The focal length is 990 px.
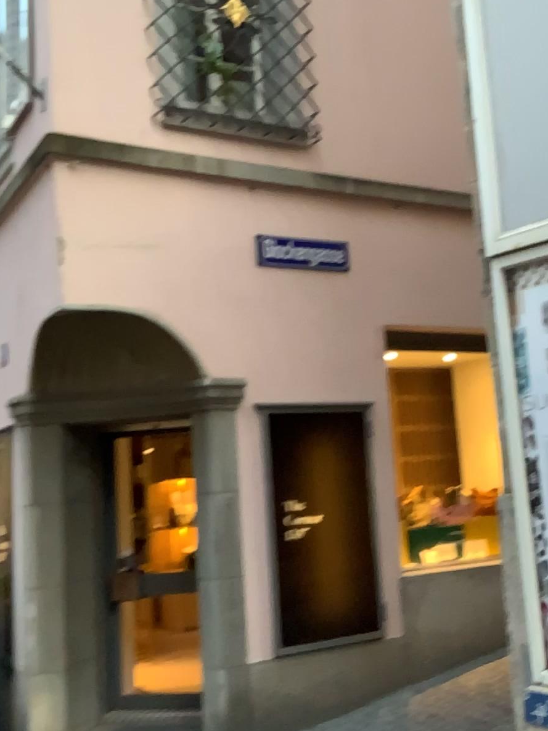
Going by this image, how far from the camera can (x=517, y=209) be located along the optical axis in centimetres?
375

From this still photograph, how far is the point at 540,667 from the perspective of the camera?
11.9 ft

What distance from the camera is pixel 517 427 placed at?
12.3 feet

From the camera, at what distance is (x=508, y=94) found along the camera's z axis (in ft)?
12.4
